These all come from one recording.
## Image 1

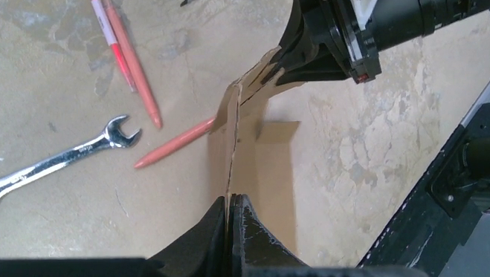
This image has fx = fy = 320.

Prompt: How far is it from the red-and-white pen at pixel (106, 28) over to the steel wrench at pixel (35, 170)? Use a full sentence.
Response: The distance separating the red-and-white pen at pixel (106, 28) and the steel wrench at pixel (35, 170) is roughly 15.6 centimeters.

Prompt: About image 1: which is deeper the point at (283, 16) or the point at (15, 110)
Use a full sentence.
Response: Between the point at (283, 16) and the point at (15, 110), the one lying at greater depth is the point at (283, 16).

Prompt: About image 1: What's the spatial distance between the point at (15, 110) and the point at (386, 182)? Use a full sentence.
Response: The direct distance between the point at (15, 110) and the point at (386, 182) works out to 44.8 centimeters.

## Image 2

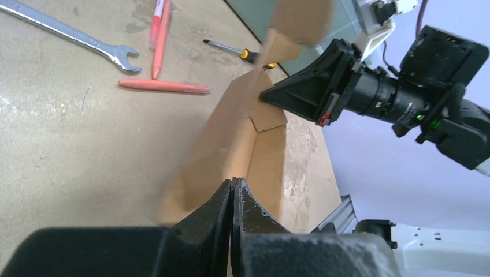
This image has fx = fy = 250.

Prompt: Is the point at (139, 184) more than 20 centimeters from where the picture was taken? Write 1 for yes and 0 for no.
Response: 1

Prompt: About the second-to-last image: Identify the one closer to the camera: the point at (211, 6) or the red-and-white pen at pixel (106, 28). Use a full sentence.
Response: Checking the point at (211, 6) against the red-and-white pen at pixel (106, 28), the one with less depth is the red-and-white pen at pixel (106, 28).

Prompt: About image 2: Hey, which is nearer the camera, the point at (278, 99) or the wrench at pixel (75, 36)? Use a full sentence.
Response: Of the wrench at pixel (75, 36) and the point at (278, 99), the one nearer the lens is the wrench at pixel (75, 36).

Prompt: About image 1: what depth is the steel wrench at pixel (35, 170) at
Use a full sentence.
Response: The camera sees the steel wrench at pixel (35, 170) at a depth of 30.2 centimeters.

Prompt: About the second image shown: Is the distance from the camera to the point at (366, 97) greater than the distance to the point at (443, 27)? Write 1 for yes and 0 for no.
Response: 0

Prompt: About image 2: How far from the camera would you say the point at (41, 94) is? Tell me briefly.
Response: The depth of the point at (41, 94) is 21.5 centimeters.

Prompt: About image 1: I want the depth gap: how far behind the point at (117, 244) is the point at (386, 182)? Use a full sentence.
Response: The camera's distance to the point at (386, 182) is greater than its distance to the point at (117, 244) by 12.1 centimeters.

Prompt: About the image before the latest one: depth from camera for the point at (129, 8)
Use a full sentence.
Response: Along the camera's viewing axis, the point at (129, 8) is 34.9 centimeters out.

